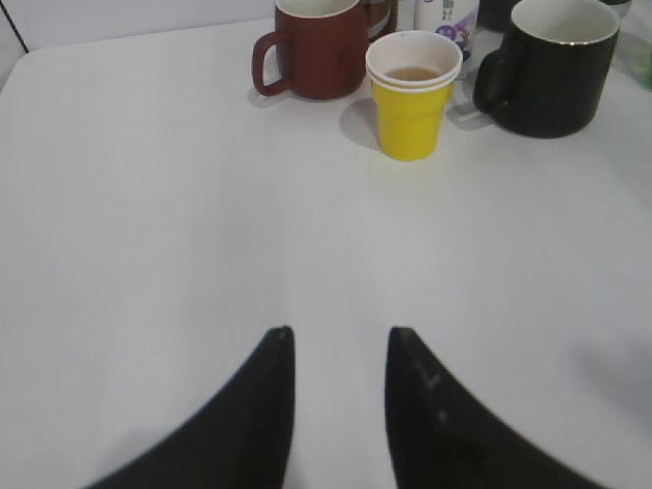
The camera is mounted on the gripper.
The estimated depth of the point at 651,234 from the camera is 355 mm.
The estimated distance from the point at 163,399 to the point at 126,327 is 61 mm.
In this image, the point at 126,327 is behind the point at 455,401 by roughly 250 mm.
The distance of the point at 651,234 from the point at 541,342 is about 126 mm.
